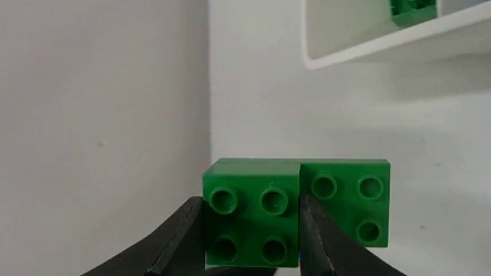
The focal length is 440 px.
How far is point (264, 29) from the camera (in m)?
0.543
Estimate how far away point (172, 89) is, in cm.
77.0
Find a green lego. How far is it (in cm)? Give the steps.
Pixel: (251, 196)
Endpoints: (251, 161), (251, 266)
Apparent size = 266 − 161 = 105 px
Actual size ≈ 3.6 cm
Distance = focal length × actual size ÷ apparent size = 440 × 3.6 ÷ 105 = 15.1 cm
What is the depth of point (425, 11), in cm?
27.7
